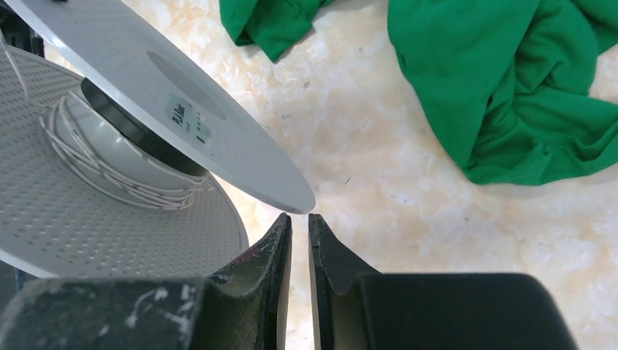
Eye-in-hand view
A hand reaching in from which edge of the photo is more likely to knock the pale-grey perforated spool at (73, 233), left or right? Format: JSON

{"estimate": "left"}

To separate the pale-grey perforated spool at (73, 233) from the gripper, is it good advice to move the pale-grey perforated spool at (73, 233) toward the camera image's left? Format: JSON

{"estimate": "yes"}

